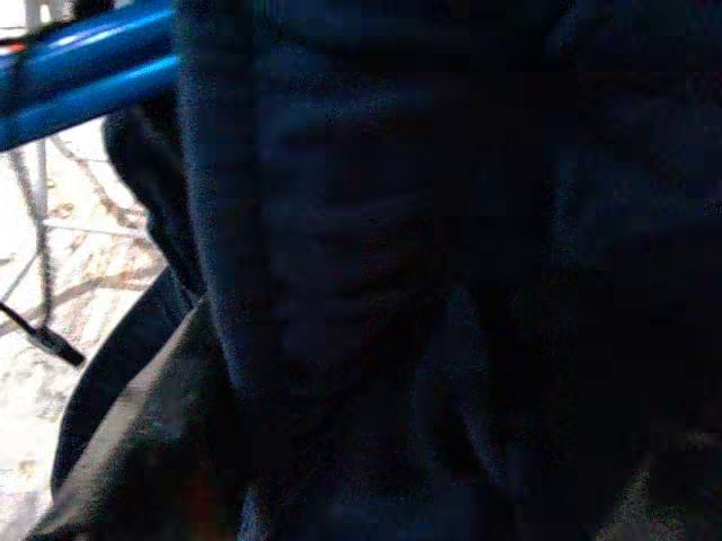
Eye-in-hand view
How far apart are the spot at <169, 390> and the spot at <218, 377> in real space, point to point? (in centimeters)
0.7cm.
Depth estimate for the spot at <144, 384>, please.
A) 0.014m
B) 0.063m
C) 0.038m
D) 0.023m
B
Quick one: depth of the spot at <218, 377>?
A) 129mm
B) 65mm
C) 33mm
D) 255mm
B
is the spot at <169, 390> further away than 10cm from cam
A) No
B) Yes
A
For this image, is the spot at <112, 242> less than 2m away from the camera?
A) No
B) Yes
B
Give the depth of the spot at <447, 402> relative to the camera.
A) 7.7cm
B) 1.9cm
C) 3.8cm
A
